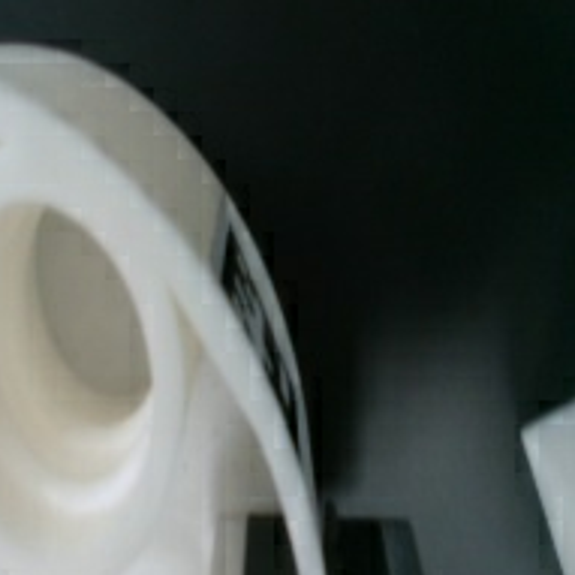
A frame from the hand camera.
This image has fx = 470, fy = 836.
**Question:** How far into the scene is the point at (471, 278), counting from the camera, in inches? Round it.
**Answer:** Close to 3 in.

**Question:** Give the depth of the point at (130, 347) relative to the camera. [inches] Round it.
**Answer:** The camera is 3 in from the point at (130, 347).

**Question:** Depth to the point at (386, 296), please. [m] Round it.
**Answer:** Depth: 0.09 m.

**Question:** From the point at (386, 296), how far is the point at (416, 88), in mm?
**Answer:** It comes to 21 mm.

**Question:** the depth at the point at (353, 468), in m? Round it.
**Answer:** Roughly 0.09 m from the viewpoint.

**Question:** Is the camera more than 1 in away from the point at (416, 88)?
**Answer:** yes

